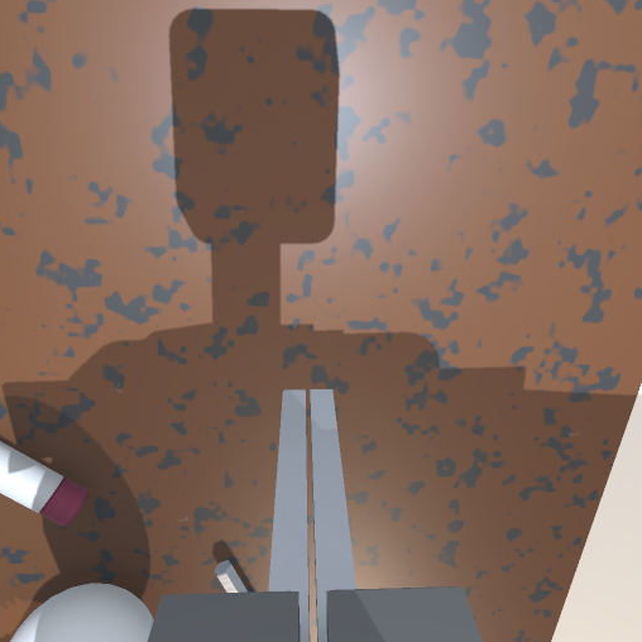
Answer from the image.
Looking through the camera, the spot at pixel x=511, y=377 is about 7.2 inches away.
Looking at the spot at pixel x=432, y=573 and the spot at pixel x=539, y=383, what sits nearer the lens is the spot at pixel x=539, y=383.
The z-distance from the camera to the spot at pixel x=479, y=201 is 6.3 inches.
